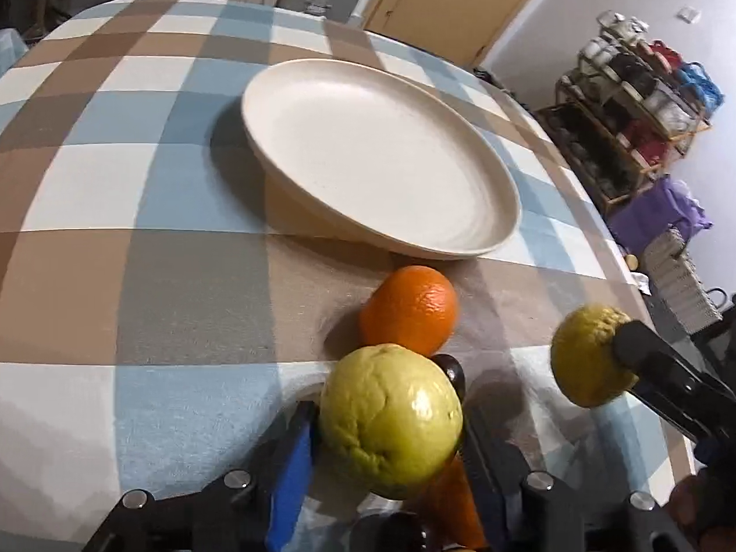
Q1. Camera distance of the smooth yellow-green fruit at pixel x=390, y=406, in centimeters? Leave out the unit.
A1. 9.4

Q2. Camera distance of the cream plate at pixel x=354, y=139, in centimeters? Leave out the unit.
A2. 22.2

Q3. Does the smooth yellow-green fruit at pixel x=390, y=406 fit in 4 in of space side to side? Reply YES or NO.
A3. YES.

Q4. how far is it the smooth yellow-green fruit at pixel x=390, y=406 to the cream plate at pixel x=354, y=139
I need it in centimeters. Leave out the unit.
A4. 19.5

